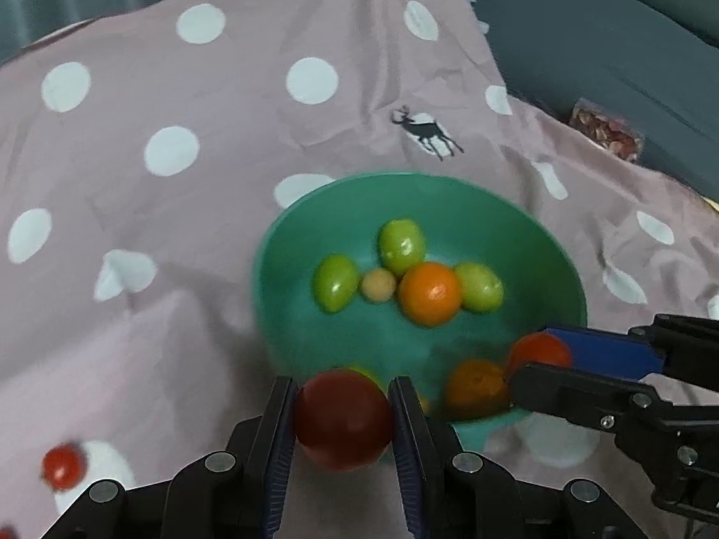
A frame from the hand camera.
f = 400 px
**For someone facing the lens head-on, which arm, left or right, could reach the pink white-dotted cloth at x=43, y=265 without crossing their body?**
Right

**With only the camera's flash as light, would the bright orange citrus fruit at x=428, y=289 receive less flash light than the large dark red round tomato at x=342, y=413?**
Yes

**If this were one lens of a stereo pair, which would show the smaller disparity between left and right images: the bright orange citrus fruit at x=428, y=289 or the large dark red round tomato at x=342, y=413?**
The bright orange citrus fruit

